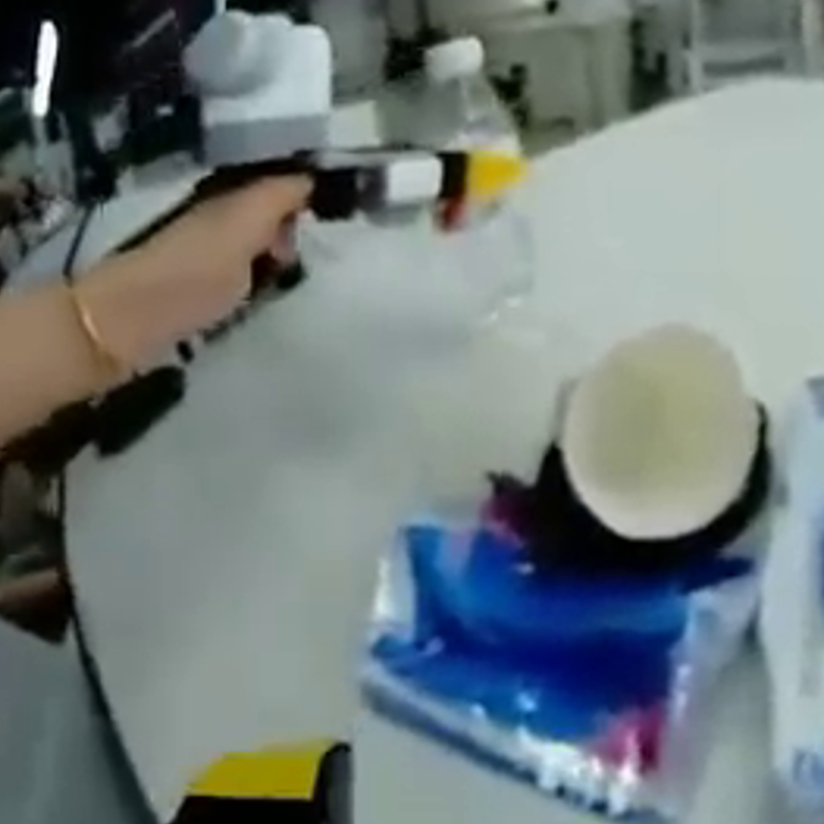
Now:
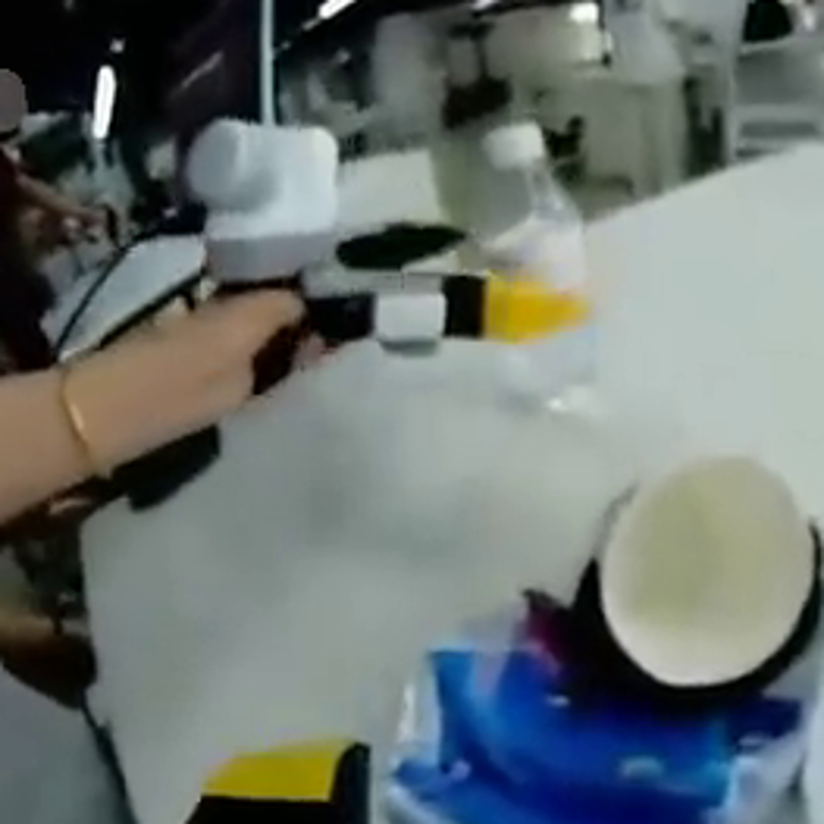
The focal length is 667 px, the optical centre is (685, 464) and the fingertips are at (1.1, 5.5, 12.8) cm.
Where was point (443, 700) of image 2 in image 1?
[416, 577]
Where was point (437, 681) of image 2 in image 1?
[410, 557]
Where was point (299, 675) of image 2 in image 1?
[279, 586]
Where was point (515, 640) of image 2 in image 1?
[481, 519]
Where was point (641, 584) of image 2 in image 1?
[600, 443]
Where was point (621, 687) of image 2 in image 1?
[584, 553]
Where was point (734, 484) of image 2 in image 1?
[684, 348]
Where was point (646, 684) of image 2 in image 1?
[607, 540]
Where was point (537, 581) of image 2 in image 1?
[501, 464]
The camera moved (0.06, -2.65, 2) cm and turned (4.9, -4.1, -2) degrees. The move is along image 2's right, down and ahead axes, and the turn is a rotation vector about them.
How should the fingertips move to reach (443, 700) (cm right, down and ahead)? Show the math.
Match in image 1: (416, 577)
Lens distortion: too large to triangulate
Depth by eye ≈ 21.7 cm
Right of the camera ≈ -8.7 cm
Down from the camera ≈ 8.5 cm
Offset = (right, down, depth) - fingertips = (-8.7, 8.5, 21.7) - (1.1, 5.5, 12.8) = (-9.8, 3.0, 8.9) cm
Between the fingers? no
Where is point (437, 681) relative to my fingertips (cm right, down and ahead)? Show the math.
Match in image 1: (410, 557)
Lens distortion: too large to triangulate
Depth by eye ≈ 21.9 cm
Right of the camera ≈ -8.9 cm
Down from the camera ≈ 7.8 cm
Offset = (right, down, depth) - fingertips = (-8.9, 7.8, 21.9) - (1.1, 5.5, 12.8) = (-10.0, 2.3, 9.1) cm
Between the fingers? no
